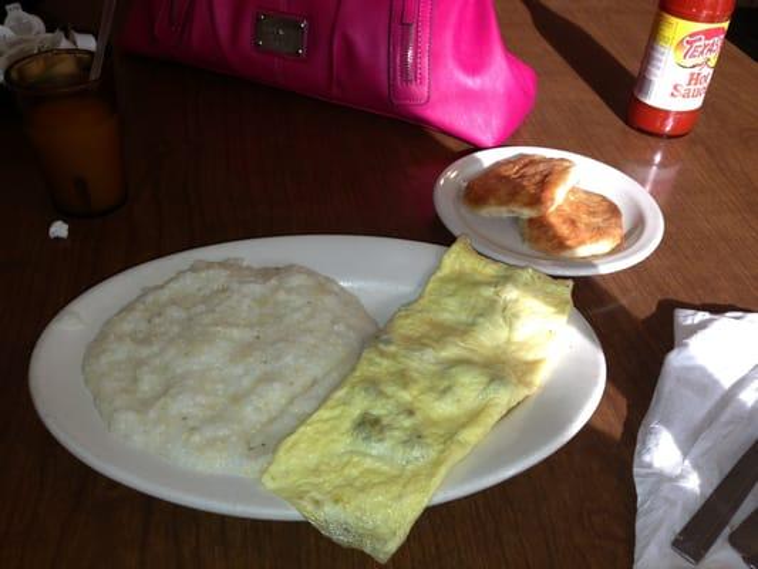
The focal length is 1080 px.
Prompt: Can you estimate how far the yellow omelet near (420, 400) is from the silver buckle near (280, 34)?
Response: ~393 millimetres

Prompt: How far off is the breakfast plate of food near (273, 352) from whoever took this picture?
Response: ~597 millimetres

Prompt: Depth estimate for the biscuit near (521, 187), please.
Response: ~739 millimetres

